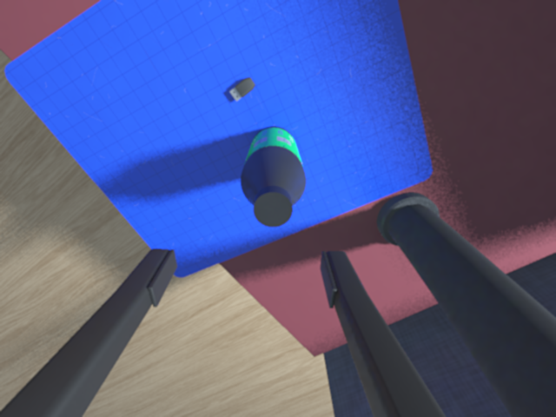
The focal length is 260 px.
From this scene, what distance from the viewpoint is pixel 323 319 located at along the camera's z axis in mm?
522

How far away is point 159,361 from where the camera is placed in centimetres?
178.2

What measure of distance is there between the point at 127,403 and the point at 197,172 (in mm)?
2504

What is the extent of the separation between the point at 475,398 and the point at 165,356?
1856mm

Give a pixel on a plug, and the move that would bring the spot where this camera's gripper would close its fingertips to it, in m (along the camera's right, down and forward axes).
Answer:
[242,89], offset (-0.030, -0.171, 0.201)

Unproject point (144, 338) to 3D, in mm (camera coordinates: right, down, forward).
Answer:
(-865, 842, 1670)

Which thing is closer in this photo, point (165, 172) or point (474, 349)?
point (474, 349)

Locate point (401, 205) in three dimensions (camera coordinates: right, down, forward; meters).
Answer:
(0.185, -0.005, 0.385)

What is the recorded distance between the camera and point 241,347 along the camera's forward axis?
5.659 feet

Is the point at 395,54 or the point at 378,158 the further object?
the point at 378,158

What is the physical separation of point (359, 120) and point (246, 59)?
16.5 cm

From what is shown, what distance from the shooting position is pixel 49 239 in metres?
1.320

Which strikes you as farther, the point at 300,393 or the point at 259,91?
the point at 300,393

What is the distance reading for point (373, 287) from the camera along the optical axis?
1.593 feet

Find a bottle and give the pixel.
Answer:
(273,175)

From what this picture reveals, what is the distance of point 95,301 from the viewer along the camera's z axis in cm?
151.7

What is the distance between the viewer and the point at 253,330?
5.409 ft

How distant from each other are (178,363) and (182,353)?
123 mm

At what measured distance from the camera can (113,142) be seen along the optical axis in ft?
1.174
